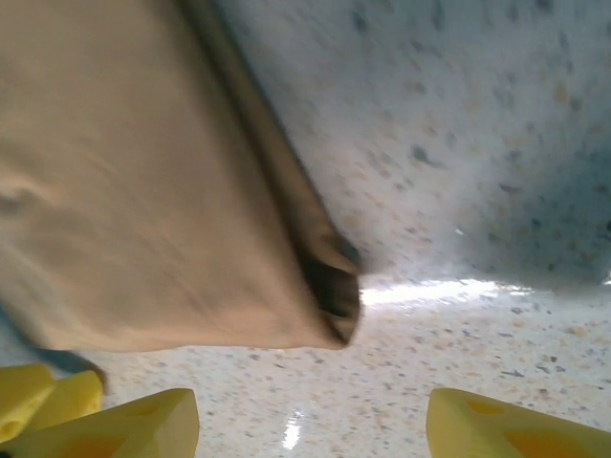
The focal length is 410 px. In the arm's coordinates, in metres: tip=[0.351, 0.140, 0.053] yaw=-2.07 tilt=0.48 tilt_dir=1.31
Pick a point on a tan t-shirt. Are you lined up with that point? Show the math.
Tan t-shirt: at (126, 190)
Going straight down, the gripper lands at: (355, 333)
Offset right in the picture ≈ -0.078 m
Offset up in the picture ≈ 0.028 m
Picture right, in the arm's axes = (cos(yaw), sin(yaw)) = (cos(-2.07), sin(-2.07)) = (-0.479, -0.878)
Picture up, in the arm's axes = (-sin(yaw), cos(yaw)) = (0.878, -0.479)
Move = offset right · picture right + offset up · picture up = -0.078 · (-0.479, -0.878) + 0.028 · (0.878, -0.479) = (0.062, 0.055) m
Target = tip + move = (0.351, 0.140) + (0.062, 0.055) = (0.413, 0.195) m
Length of the move = √(0.062² + 0.055²) = 0.083 m
Lined up (within 0.02 m)? 0.083 ≥ 0.02, so no
